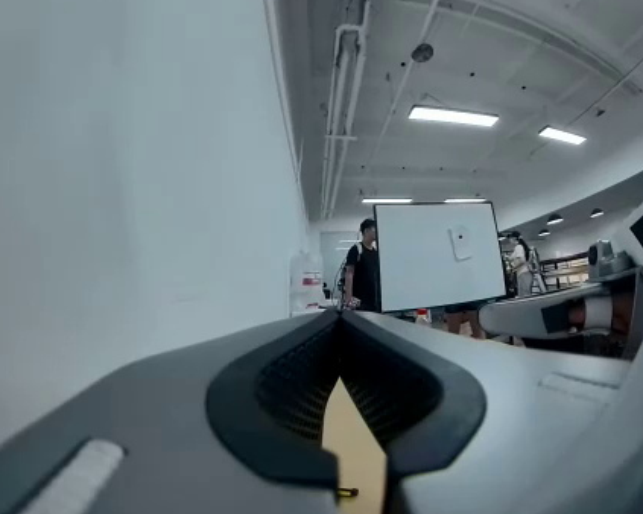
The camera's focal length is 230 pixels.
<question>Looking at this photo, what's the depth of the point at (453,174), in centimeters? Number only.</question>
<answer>470.2</answer>
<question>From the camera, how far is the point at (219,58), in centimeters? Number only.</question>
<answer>38.5</answer>
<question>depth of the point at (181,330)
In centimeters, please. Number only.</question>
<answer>37.7</answer>
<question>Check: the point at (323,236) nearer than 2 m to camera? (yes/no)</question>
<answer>no</answer>
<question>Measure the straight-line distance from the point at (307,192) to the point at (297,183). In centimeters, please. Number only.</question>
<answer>216.2</answer>
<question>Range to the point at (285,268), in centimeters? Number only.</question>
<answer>165.7</answer>
